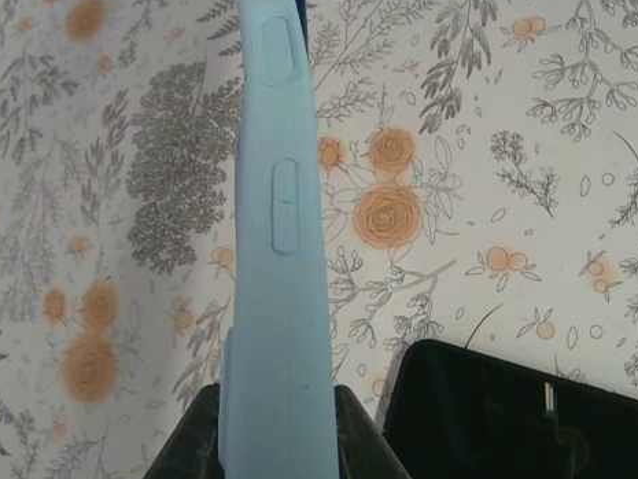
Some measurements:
(1) Say the depth of the spot at pixel [487, 165].
Solution: approx. 34.0 cm
(2) Distance of the spot at pixel [626, 320] from the lens?
Solution: approx. 30.4 cm
(3) What's the range from the camera to the spot at pixel [550, 464]?
Solution: approx. 29.3 cm
(4) How far does the spot at pixel [579, 55] lie from the point of view of this shot?
Solution: approx. 33.8 cm
(5) The spot at pixel [346, 345] from the spot at pixel [626, 320], distance?
Solution: approx. 14.0 cm
(6) Determine the distance from the spot at pixel [391, 442] to the spot at pixel [487, 165].
Solution: approx. 15.8 cm
(7) Need depth of the spot at pixel [357, 350] from the camera.
Solution: approx. 33.9 cm
(8) Work out how far the spot at pixel [391, 442] is from the camera's viewpoint.
Solution: approx. 31.5 cm
